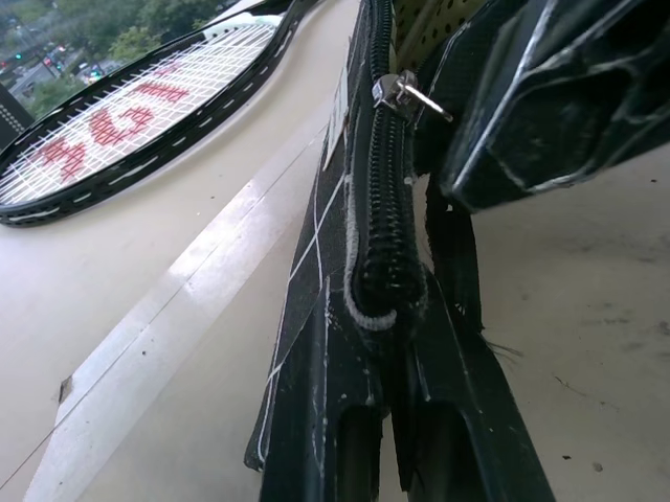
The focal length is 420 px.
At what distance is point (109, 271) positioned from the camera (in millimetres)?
250

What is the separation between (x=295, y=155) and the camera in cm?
27.3

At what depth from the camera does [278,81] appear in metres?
0.363

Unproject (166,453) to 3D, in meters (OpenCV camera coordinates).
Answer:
(-0.065, 0.077, 0.157)

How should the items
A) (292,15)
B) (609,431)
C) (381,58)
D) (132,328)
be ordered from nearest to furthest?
(381,58) < (609,431) < (132,328) < (292,15)

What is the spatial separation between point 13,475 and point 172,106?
300 millimetres

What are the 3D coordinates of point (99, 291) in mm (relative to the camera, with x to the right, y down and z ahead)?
(-138, 22, 239)

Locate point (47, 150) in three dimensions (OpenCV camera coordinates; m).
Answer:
(-0.276, -0.099, 0.389)

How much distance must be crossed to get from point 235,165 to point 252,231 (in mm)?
80

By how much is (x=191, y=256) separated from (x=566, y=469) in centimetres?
19.9

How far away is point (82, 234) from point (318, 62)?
23.8 cm

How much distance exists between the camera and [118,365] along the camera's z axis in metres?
0.195

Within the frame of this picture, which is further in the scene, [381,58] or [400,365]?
[381,58]

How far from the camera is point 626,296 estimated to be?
0.143 m

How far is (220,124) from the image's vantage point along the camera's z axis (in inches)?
13.34

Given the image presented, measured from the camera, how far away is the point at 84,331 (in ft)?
0.721

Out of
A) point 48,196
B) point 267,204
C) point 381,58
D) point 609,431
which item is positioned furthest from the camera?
point 48,196

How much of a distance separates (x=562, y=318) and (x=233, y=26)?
1.525 ft

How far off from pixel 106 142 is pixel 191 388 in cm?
28.2

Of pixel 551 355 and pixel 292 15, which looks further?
pixel 292 15

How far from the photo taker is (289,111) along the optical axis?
319 millimetres

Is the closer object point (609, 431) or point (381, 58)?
point (381, 58)

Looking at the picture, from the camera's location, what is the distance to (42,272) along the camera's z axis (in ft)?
0.893
